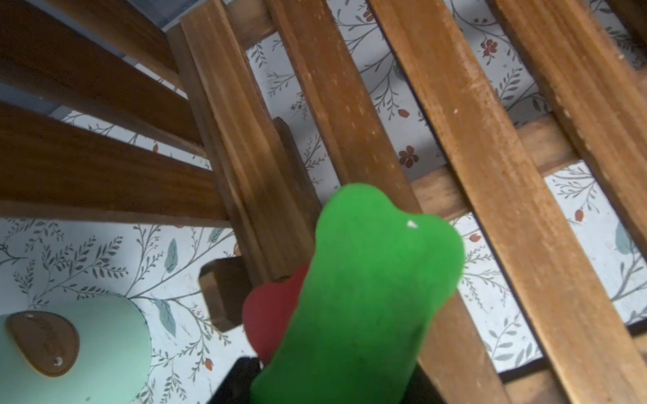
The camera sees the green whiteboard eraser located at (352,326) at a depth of 7.5cm.
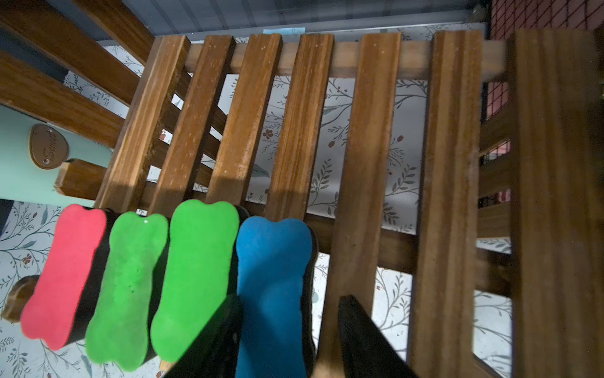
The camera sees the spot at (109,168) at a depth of 15.9cm.
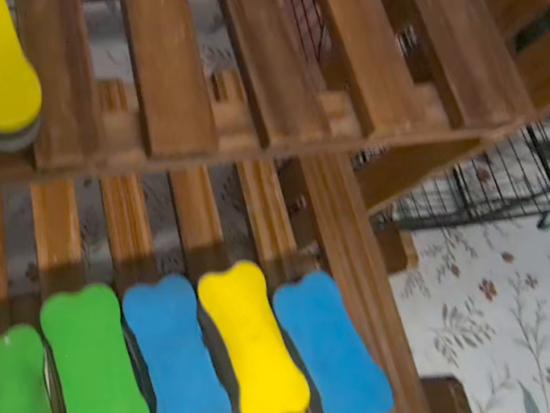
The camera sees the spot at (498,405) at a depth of 53.3cm.
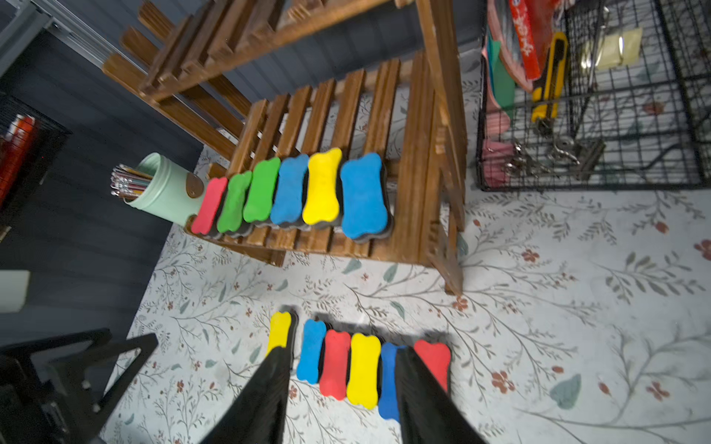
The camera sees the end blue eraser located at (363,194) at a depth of 20.8cm.
